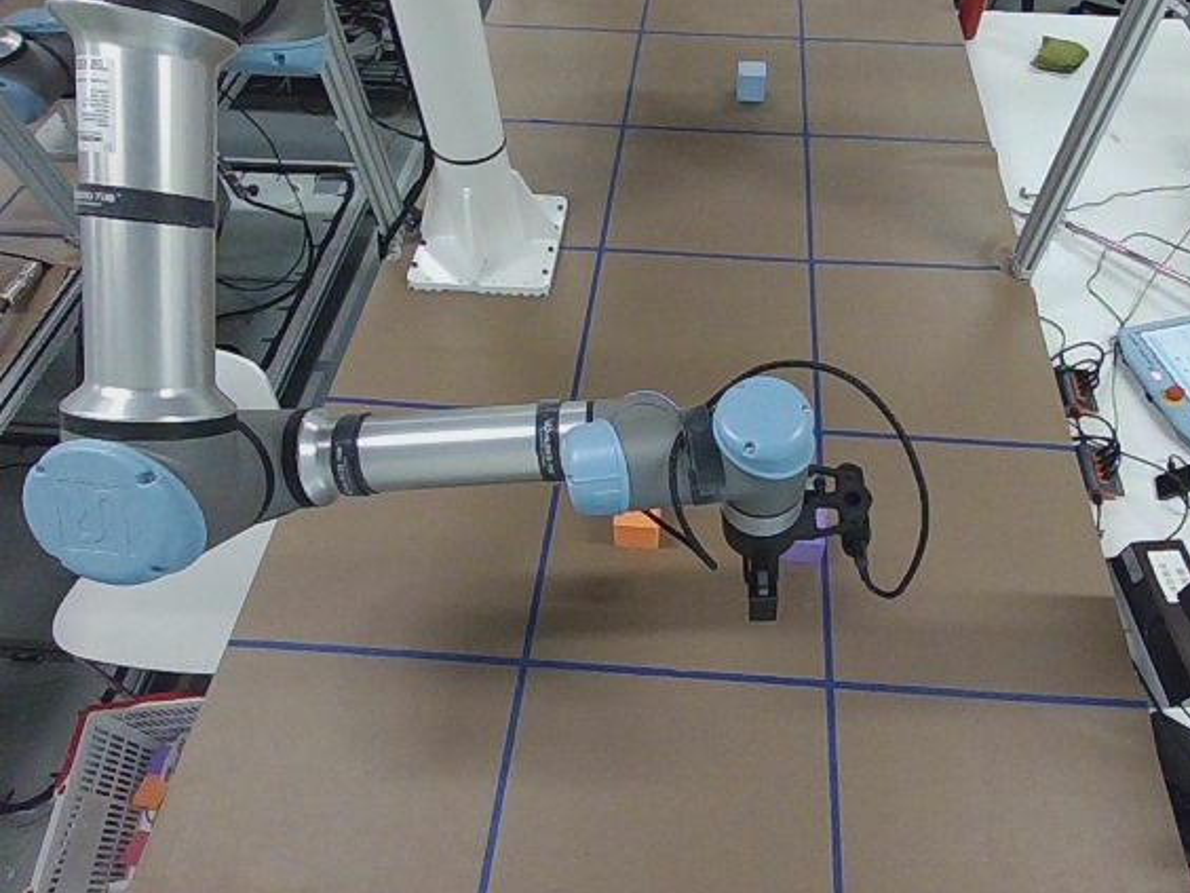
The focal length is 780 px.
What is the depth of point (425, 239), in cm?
146.3
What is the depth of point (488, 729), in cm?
97.6
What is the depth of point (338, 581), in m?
1.086
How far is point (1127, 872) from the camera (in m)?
0.883
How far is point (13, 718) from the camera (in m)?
1.694
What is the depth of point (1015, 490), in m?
1.174
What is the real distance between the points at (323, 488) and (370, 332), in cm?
70.0
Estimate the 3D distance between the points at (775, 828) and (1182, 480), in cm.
87.8
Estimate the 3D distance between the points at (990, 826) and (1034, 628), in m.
0.271
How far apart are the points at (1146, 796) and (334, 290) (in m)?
2.492
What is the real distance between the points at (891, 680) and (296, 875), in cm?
74.2
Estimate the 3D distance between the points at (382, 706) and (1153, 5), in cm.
135.5
